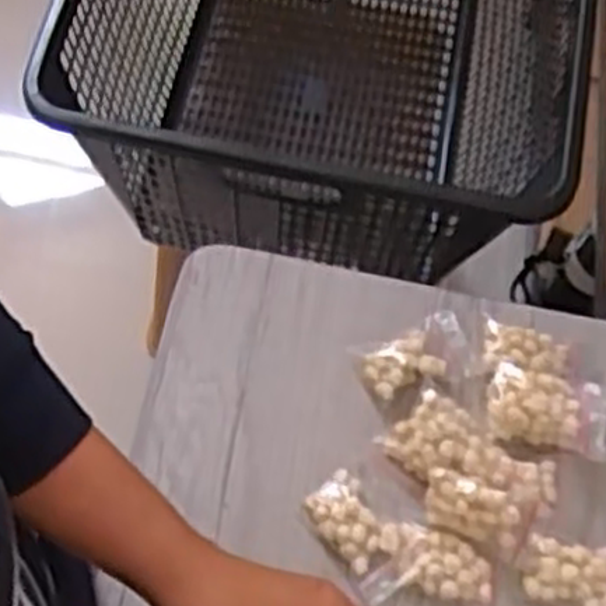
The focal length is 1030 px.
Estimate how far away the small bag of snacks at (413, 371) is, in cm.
70.1
